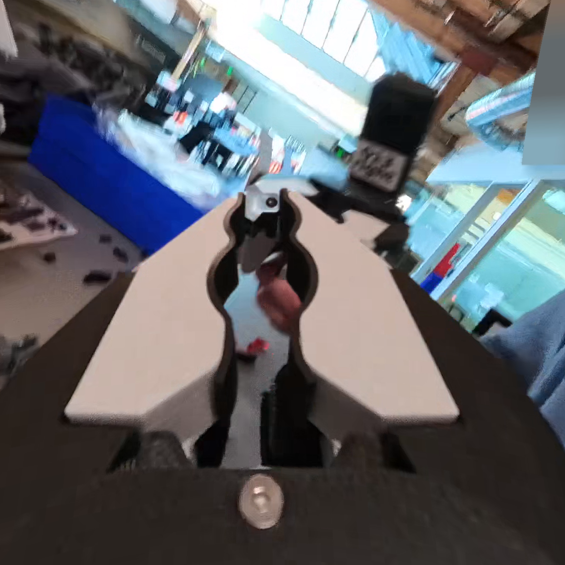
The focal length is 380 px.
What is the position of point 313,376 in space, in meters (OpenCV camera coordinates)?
(0.005, 0.016, 0.072)

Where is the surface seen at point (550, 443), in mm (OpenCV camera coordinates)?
(41, 24, 65)

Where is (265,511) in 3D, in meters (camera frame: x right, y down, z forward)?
(-0.003, 0.031, 0.058)

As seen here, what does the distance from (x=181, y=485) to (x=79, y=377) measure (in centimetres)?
3.0

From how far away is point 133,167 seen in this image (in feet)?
1.568

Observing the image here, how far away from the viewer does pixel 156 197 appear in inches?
19.22

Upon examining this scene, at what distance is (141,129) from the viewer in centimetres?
58.4

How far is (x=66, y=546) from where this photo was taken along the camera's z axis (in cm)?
4.8

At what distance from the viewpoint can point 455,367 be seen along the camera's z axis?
7.5 cm

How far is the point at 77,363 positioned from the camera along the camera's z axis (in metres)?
0.072

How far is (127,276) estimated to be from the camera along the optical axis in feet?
0.301

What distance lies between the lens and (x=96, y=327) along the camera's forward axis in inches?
3.10

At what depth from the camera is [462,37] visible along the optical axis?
141.73 inches
